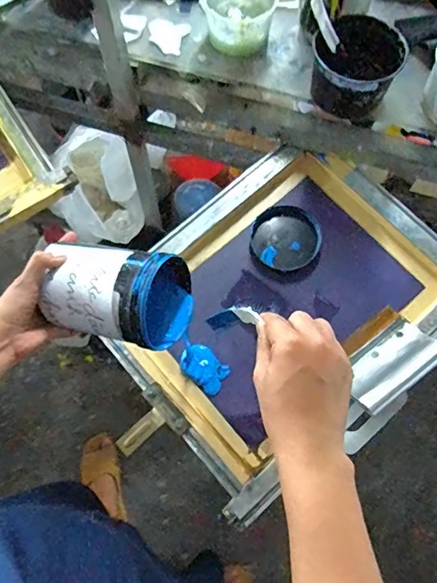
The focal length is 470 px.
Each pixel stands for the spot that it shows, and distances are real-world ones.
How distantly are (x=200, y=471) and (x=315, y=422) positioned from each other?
1.048 metres

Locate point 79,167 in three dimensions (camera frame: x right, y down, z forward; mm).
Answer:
(-440, -389, 1474)

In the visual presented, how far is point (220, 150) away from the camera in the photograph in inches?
33.19

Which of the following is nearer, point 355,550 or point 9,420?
point 355,550

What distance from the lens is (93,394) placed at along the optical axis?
1.396m

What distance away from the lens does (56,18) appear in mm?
757

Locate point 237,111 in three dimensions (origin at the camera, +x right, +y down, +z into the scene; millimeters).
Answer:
(32, -297, 770)

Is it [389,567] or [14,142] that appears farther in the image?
[389,567]

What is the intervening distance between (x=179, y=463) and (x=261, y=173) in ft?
2.903

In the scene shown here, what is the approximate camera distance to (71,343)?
1.469 m

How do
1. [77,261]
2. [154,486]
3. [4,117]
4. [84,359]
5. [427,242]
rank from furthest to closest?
[84,359] > [154,486] > [4,117] > [427,242] > [77,261]

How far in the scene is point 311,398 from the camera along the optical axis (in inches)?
14.42

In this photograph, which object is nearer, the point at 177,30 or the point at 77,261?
the point at 77,261

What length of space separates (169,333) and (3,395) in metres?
1.093

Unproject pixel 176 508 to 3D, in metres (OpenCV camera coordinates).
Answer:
(-0.117, 0.597, 1.290)

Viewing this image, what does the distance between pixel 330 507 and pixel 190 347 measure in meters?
0.415

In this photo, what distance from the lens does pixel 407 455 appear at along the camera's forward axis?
4.857 ft

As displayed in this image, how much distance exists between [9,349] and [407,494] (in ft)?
4.363

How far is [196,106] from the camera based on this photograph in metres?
0.786

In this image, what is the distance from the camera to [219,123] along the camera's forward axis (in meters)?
0.796

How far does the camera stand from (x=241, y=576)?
1188 mm

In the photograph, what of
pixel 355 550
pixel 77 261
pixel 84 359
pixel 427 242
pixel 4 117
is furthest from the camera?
pixel 84 359

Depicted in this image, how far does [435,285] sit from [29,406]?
1190mm
